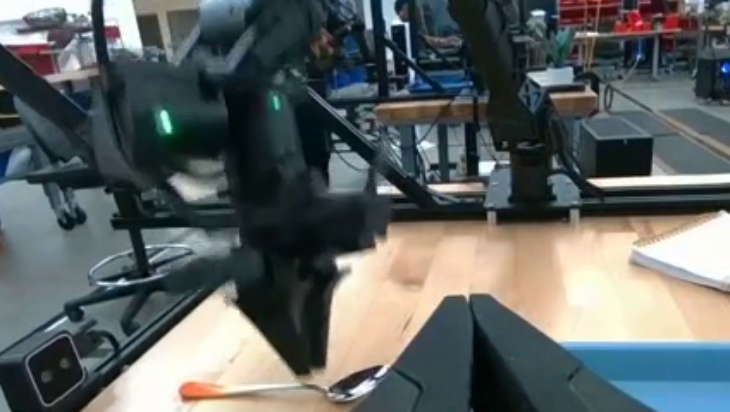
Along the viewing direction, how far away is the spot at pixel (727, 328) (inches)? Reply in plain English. The estimated depth of the spot at pixel (727, 328) from the camera is 16.8 inches.
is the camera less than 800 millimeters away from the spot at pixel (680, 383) yes
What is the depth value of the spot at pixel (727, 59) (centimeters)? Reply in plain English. The spot at pixel (727, 59) has a depth from the camera of 441.2 centimeters.
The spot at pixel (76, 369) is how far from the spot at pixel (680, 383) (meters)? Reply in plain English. From the spot at pixel (680, 383) to the spot at pixel (76, 369) it is 0.454 meters.
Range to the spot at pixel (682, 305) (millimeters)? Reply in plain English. The spot at pixel (682, 305) is at a depth of 468 millimeters.
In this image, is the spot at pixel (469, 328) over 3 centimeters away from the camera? yes
